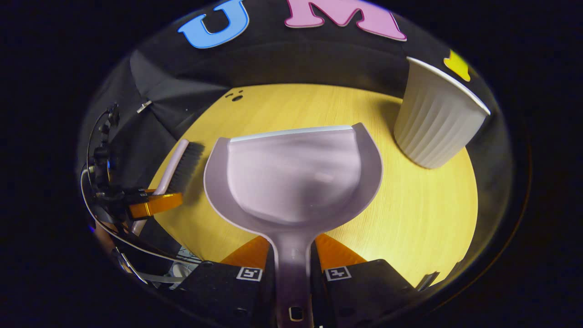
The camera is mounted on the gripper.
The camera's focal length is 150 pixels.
<question>Tell me the distance between the camera and the dustpan at (291, 173).</question>
<answer>7.0 in</answer>
<question>Depth order question: does pixel (248, 179) come after pixel (214, 189) going away from the camera? Answer yes or no.</question>
<answer>Yes</answer>
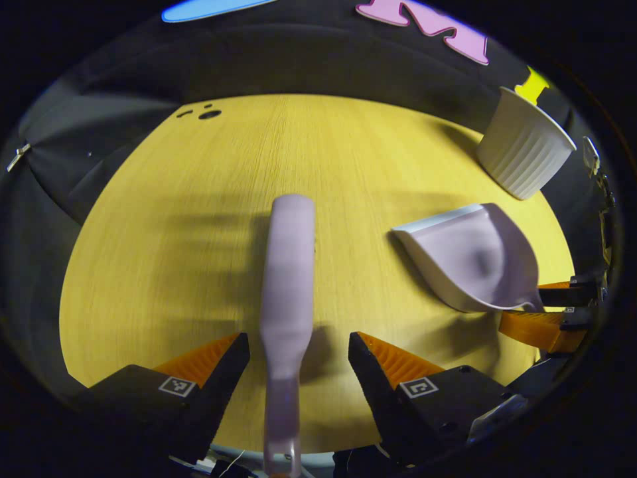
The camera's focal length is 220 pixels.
<question>Tell me the distance between the camera and the yellow wooden desktop at (170, 265).</question>
<answer>7.2 in</answer>
<question>Depth order question: does the pale lilac broom at (288, 265) come after the dustpan at (469, 259) going away from the camera? Answer yes or no.</question>
<answer>No</answer>
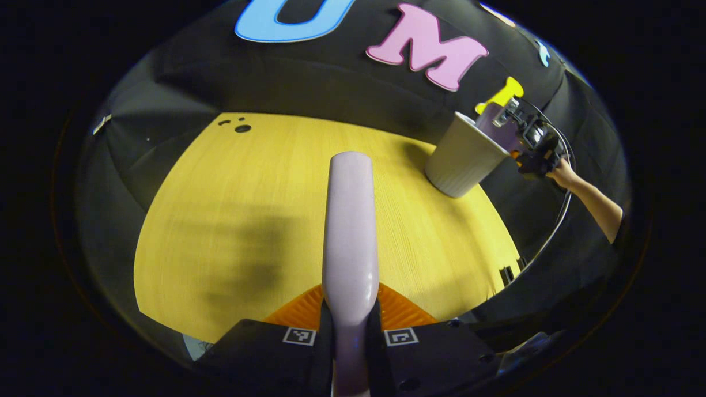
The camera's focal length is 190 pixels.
<question>Tell me the distance between the camera and the broom at (350, 232).</question>
<answer>4.7 in</answer>
<question>Depth order question: does pixel (363, 215) come after pixel (472, 234) going away from the camera? Answer yes or no.</question>
<answer>No</answer>
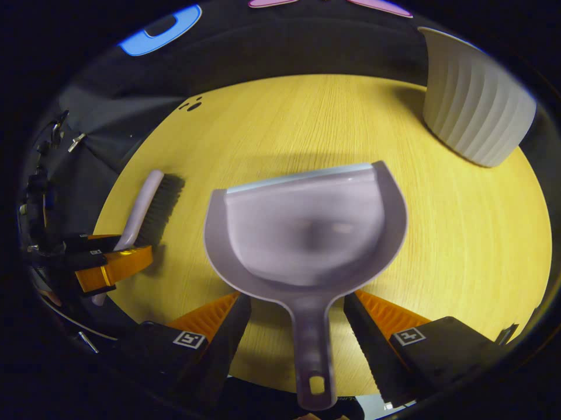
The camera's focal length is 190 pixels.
<question>Tell me the distance between the camera and pixel (270, 349).</question>
<answer>5.5 in</answer>
<question>Depth order question: does pixel (412, 238) come after pixel (329, 154) going away from the camera? Answer yes or no.</question>
<answer>No</answer>
